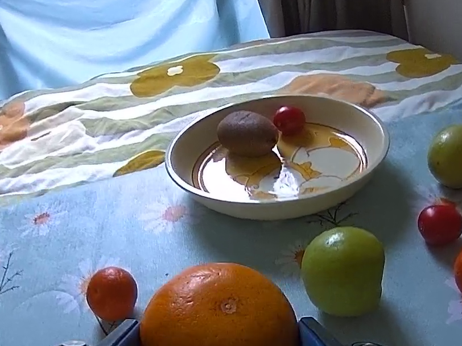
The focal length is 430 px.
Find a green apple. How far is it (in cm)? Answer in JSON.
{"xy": [343, 270], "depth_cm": 23.0}
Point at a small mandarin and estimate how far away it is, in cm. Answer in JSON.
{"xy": [111, 292], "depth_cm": 27.3}
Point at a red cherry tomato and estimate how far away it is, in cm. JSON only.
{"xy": [440, 224], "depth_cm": 27.1}
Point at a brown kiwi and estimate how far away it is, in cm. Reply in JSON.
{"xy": [247, 133], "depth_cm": 38.6}
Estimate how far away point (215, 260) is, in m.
0.315
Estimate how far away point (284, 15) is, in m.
1.483
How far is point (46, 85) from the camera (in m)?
1.574
